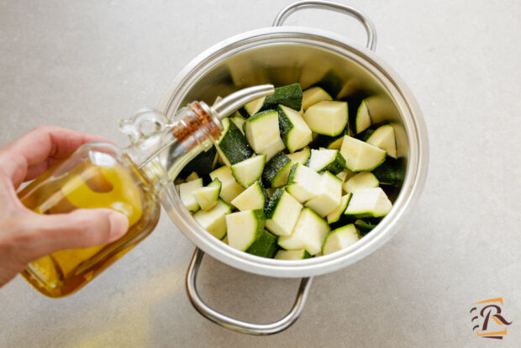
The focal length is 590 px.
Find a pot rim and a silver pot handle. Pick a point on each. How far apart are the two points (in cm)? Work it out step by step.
Pot rim: at (392, 89), depth ≈ 56.8 cm
Silver pot handle: at (232, 320), depth ≈ 51.7 cm
Gap across the image ≈ 26.0 cm
Depth gap = 56.8 − 51.7 = 5.1 cm
Distance = √(gap across the image² + depth gap²) = √(26.0² + 5.1²) = 26.5 cm
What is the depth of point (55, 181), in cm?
48.5
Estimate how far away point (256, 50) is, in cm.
58.4
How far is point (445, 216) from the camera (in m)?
0.689
